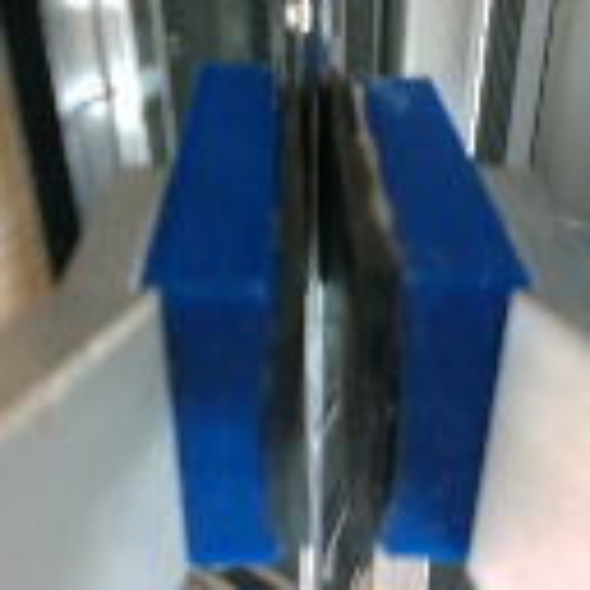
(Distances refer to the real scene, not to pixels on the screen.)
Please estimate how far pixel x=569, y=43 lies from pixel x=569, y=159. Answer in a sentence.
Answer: It's about 51 mm.
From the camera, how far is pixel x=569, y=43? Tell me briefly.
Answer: Looks like 307 mm.
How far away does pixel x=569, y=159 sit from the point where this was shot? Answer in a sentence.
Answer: The camera is 333 mm from pixel x=569, y=159.
